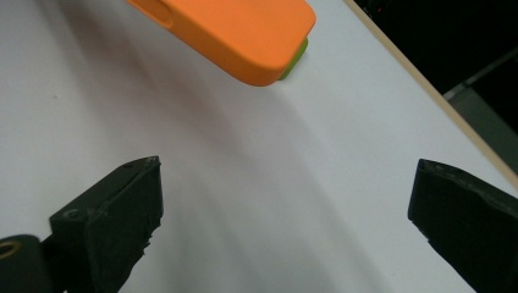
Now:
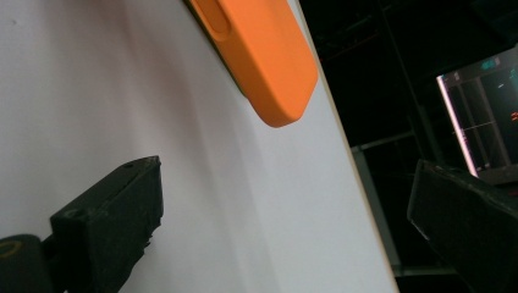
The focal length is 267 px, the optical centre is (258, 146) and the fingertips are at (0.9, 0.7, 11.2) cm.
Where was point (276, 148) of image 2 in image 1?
[319, 109]
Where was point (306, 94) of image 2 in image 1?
[295, 39]
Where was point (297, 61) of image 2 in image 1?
[275, 11]
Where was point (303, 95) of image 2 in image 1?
[290, 41]
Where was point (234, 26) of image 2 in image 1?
[172, 6]
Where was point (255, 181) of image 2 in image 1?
[306, 151]
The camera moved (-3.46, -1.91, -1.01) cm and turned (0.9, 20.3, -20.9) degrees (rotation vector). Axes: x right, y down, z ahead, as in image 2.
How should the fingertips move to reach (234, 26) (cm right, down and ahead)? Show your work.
In image 1: (172, 6)
Lens distortion: small
Without the rotation = (172, 6) rotated by (-0.9, -20.3, 20.9) degrees = (123, -54)
Disparity in x = 123 - 234 = -111 px
Pixels from centre = 123 - 258 = -135 px
Depth = (focal length * move right - pixels from centre * move ahead) / disparity = (267 * (-3.46) - (-135) * (-1.01)) / (-111) = (-923.82 - 136.35) / (-111) = -1060.17 / (-111) = 9.6 cm
Right of the camera = (x - centre x) * depth / focal length = (234 - 258) * 9.6 / 267 = -0.9 cm
Down from the camera = (y - centre y) * depth / focal length = (26 - 146) * 9.6 / 267 = -4.3 cm
Offset = (right, down, depth) - fingertips = (-0.9, -4.3, 9.6) - (0.9, 0.7, 11.2) = (-1.8, -5.0, -1.6) cm
Is that point where the fingertips would close? no
